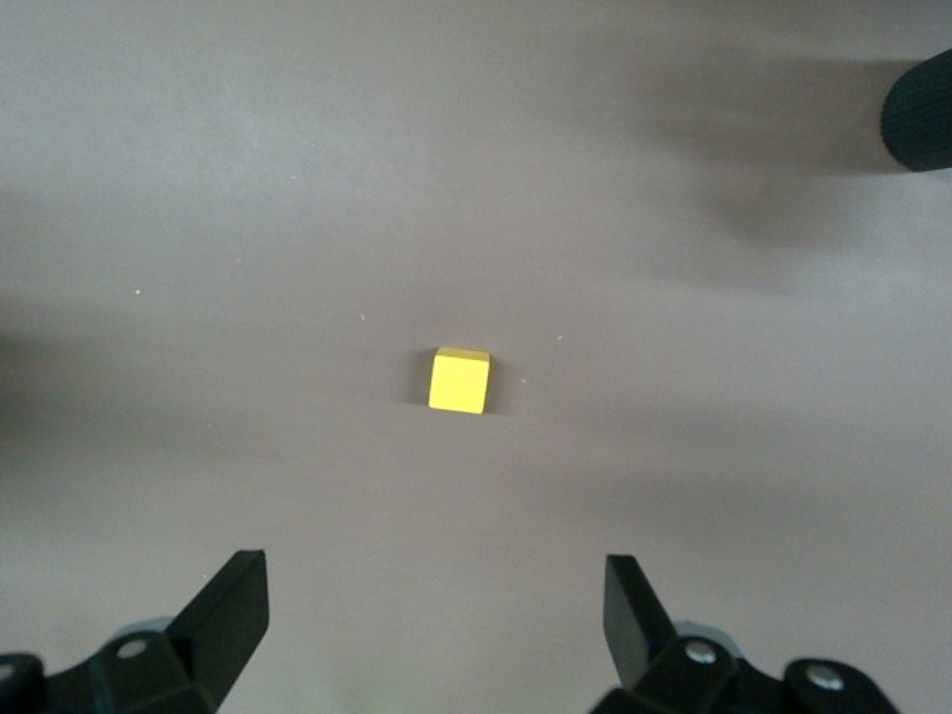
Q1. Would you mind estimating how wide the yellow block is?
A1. 5.0 cm

